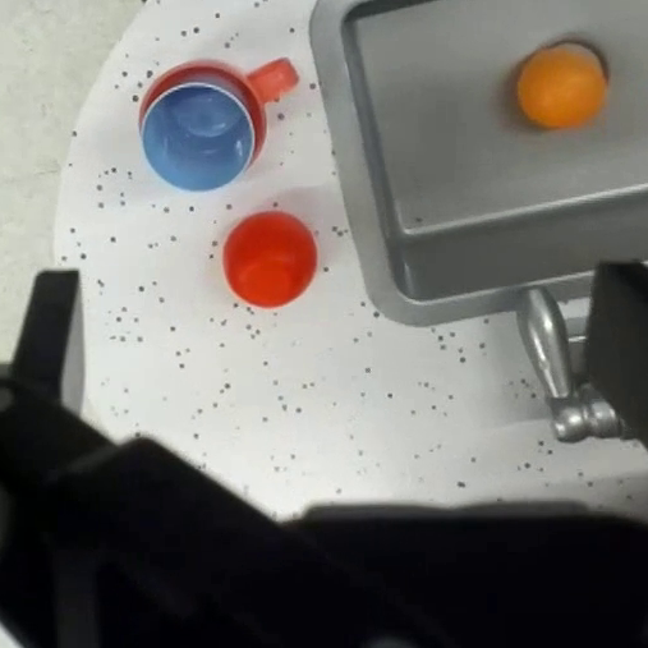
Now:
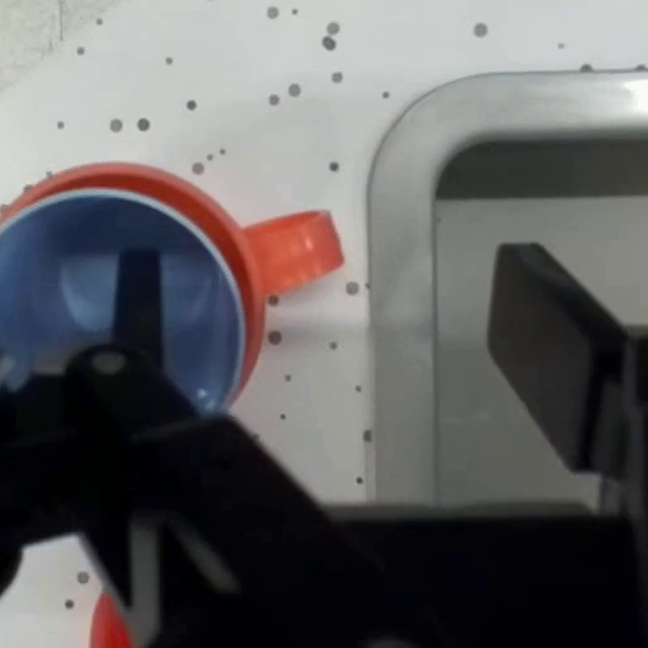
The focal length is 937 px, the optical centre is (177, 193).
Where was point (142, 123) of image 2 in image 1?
[195, 29]
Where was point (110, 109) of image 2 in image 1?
[179, 26]
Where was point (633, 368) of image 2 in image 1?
on the gripper
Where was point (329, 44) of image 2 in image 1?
out of view
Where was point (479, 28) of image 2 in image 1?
out of view
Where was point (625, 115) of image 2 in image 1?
out of view
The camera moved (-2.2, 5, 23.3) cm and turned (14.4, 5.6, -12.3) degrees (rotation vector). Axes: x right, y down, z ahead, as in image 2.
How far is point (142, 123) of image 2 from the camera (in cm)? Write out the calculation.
Same point in image 1: (195, 29)
Lens distortion: small
Without the rotation = (195, 29) rotated by (-14.4, -5.6, 12.3) degrees = (113, 262)
Disparity in y = 262 - 123 = 139 px
Pixels from centre = 262 - 193 = 69 px
Depth = (focal length * move down - pixels from centre * move ahead) / disparity = (937 * 5 - 69 * 23.3) / 139 = (4685 - 1607.7) / 139 = 3077.3 / 139 = 22.1 cm
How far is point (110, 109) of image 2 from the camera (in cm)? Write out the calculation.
Same point in image 1: (179, 26)
Lens distortion: small
Without the rotation = (179, 26) rotated by (-14.4, -5.6, 12.3) degrees = (98, 256)
Disparity in y = 256 - 109 = 147 px
Pixels from centre = 256 - 193 = 63 px
Depth = (focal length * move down - pixels from centre * move ahead) / disparity = (937 * 5 - 63 * 23.3) / 147 = (4685 - 1467.9) / 147 = 3217.1 / 147 = 21.9 cm
